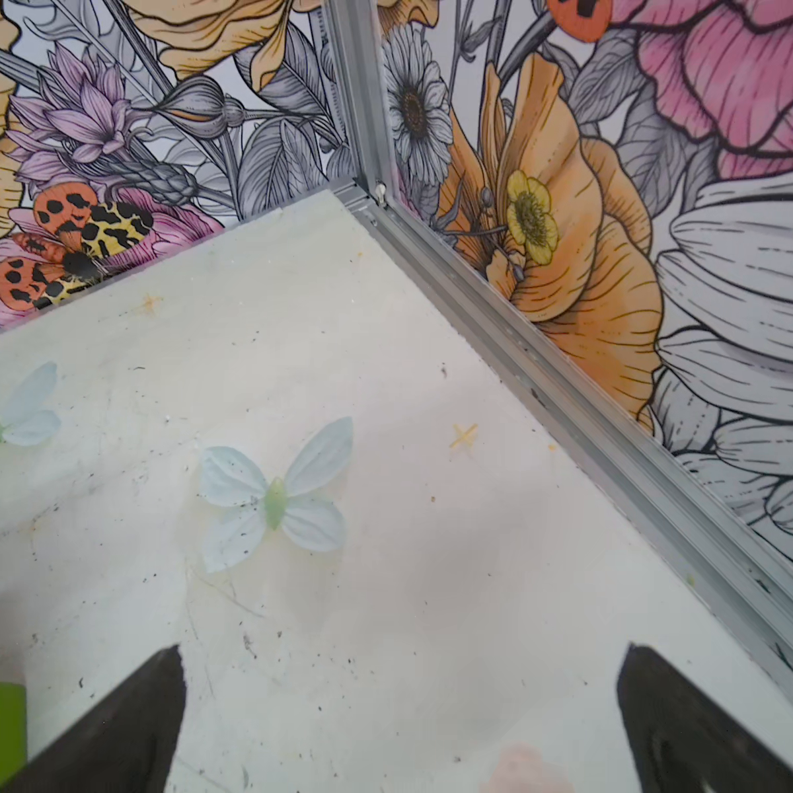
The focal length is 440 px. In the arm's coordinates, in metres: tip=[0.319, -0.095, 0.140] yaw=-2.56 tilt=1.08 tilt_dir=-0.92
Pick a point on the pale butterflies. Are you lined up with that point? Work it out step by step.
Pale butterflies: pixel (275, 497)
Going straight down, the gripper lands at: (437, 713)
Error right in the picture ~ -0.095 m
Error up in the picture ~ 0.108 m
Picture right, in the arm's axes = (cos(yaw), sin(yaw)) = (cos(-2.56), sin(-2.56)) = (-0.836, -0.549)
Picture up, in the arm's axes = (-sin(yaw), cos(yaw)) = (0.549, -0.836)
Move = error right * picture right + error up * picture up = -0.095 * (-0.836, -0.549) + 0.108 * (0.549, -0.836) = (0.139, -0.038) m
Target = tip + move = (0.319, -0.095) + (0.139, -0.038) = (0.458, -0.133) m
Length of the move = sqrt(0.139**2 + (-0.038)**2) = 0.144 m
Lined up (within 0.02 m)? 0.144 >= 0.02, so no
